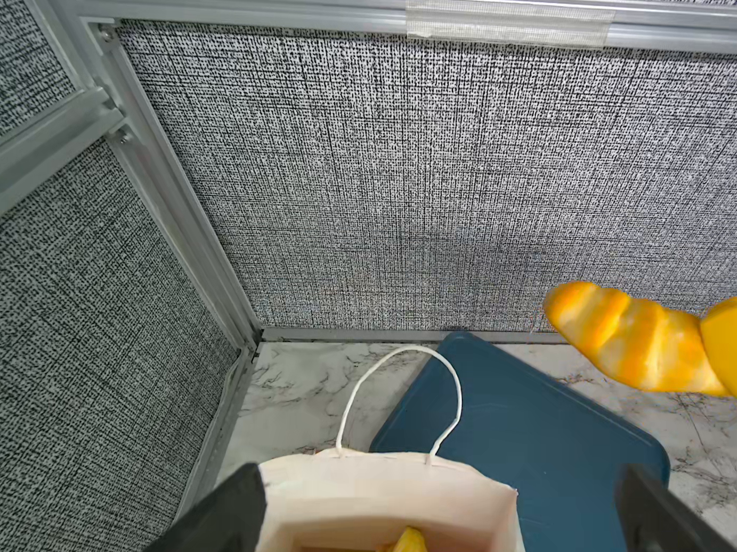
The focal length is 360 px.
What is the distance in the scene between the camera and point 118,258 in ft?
1.503

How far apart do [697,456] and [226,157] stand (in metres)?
0.762

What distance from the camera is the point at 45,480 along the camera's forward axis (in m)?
0.389

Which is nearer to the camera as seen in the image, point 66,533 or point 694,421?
point 66,533

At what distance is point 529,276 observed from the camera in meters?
0.546

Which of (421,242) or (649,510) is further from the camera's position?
(421,242)

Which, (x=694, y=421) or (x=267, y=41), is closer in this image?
(x=267, y=41)

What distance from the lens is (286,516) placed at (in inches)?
12.19

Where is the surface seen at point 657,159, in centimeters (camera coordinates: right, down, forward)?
(36.8, -13.9, 39.7)

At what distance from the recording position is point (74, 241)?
0.410 meters

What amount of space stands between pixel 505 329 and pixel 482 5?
1.593 feet

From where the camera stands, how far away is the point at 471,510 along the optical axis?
25.2 cm

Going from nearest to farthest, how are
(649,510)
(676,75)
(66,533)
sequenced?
1. (649,510)
2. (676,75)
3. (66,533)

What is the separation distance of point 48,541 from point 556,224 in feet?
2.127

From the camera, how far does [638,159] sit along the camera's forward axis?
1.312ft

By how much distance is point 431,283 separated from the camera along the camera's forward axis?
1.915ft

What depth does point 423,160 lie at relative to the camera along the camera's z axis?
0.448m

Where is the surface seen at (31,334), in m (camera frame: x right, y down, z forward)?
(-0.291, 0.048, 0.374)

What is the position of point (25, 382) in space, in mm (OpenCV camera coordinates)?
(-293, 87, 371)

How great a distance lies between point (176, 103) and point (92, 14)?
0.099 metres

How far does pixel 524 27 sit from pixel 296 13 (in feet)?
0.669

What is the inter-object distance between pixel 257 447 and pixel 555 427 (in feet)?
1.429

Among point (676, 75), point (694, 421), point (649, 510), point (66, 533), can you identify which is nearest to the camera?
point (649, 510)
